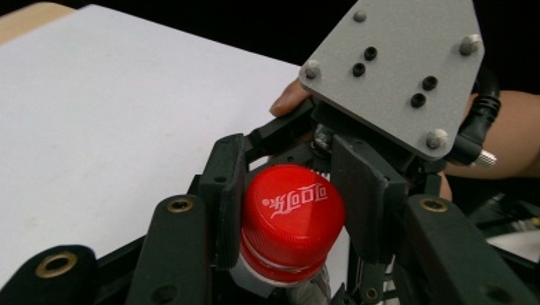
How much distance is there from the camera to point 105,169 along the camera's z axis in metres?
0.301

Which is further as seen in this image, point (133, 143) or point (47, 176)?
point (133, 143)

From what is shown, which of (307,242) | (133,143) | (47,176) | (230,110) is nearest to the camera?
(307,242)

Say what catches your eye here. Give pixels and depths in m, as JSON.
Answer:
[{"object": "cap", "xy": [291, 215], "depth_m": 0.087}]

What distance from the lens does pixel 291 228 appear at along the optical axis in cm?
8.4

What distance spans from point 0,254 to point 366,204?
0.286m

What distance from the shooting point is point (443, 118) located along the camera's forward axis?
0.121m

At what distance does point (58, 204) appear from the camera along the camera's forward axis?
0.266 m

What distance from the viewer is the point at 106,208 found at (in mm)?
274

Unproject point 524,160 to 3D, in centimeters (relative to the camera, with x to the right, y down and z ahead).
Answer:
(26.9, 0.8, 31.5)

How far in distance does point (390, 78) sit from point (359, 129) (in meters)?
0.027

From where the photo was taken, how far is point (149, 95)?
0.389 metres

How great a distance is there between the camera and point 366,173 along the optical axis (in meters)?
0.086

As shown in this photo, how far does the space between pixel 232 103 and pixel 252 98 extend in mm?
34

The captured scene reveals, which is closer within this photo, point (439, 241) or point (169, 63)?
point (439, 241)

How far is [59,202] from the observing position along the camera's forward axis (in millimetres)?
267

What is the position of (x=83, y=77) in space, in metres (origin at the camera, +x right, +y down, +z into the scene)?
(-0.243, -0.097, 0.384)
